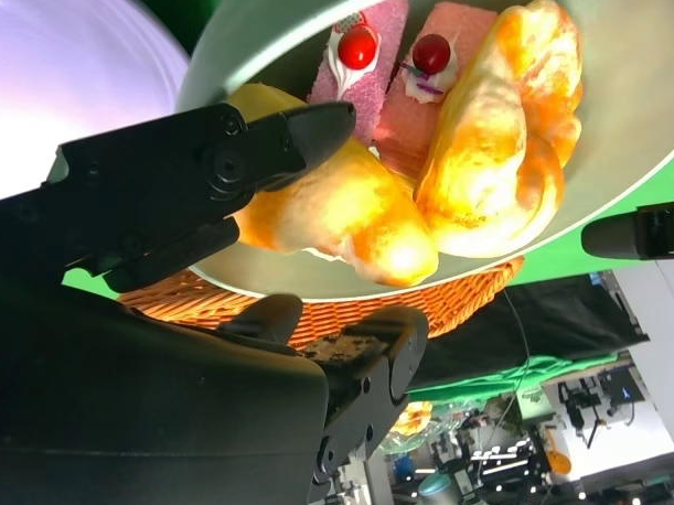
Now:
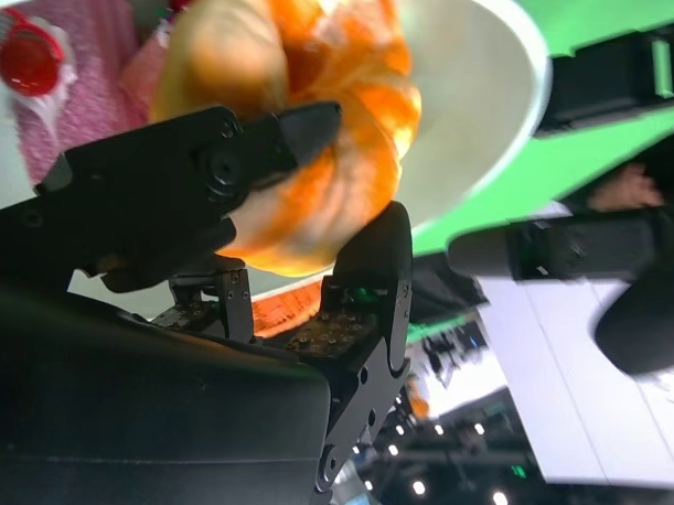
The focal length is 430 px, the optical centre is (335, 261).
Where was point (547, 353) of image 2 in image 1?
out of view
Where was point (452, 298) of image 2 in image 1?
[604, 332]
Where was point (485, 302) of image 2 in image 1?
[644, 339]
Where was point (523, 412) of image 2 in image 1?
out of view
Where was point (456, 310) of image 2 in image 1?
[608, 346]
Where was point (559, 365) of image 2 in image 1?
out of view
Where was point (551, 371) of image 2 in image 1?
out of view
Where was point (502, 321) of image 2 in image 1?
[664, 371]
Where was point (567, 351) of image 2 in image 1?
out of view
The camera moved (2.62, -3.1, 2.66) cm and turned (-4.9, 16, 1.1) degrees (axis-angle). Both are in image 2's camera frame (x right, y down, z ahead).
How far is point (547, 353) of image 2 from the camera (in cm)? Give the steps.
In image 1: out of view, so can't triangulate
Estimated depth ≈ 236.0 cm
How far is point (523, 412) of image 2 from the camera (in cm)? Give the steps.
In image 1: out of view, so can't triangulate
Estimated depth ≈ 258.0 cm
